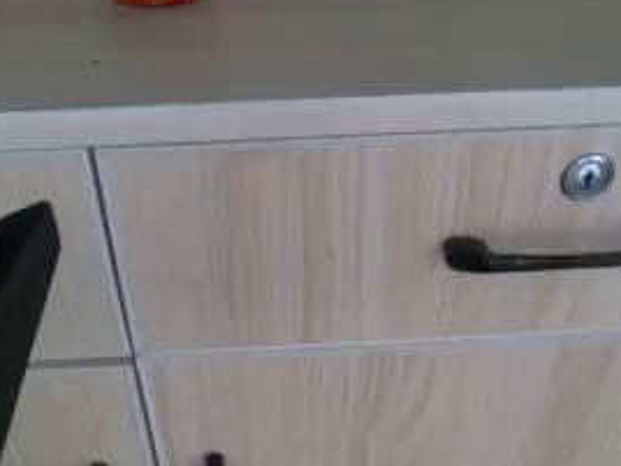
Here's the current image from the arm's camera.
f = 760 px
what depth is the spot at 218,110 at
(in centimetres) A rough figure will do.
28 cm
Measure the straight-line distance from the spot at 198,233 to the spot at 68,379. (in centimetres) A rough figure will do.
11 cm
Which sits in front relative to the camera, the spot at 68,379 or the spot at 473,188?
the spot at 473,188
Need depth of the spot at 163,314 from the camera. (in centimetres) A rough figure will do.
34 cm
